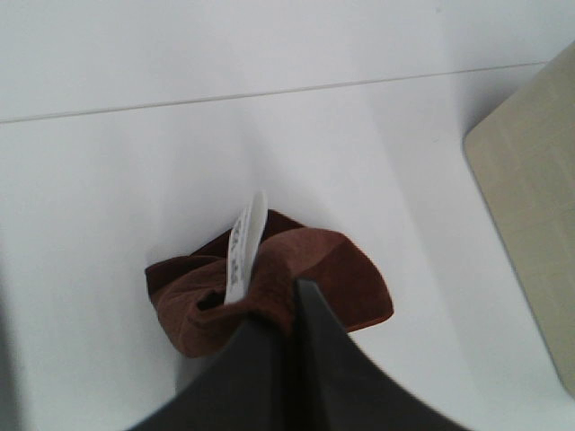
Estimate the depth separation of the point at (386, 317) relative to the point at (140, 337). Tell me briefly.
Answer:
That's about 57 mm.
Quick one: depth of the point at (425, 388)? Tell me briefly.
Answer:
Approximately 424 mm.
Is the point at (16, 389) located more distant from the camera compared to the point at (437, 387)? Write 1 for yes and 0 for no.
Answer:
0
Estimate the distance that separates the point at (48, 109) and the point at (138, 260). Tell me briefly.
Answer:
The distance is about 169 mm.
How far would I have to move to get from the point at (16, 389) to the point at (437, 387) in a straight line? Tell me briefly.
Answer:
I'd say 364 mm.
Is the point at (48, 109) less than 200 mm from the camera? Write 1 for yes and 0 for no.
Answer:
0
